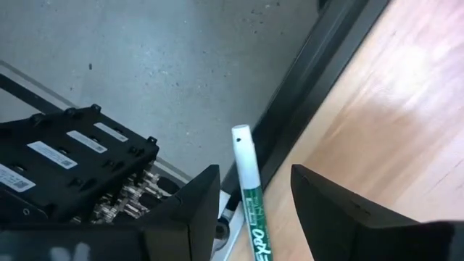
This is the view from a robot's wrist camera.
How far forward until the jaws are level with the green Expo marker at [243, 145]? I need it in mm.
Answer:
In the pointing direction, the distance still to close between the jaws and the green Expo marker at [243, 145] is 8mm.
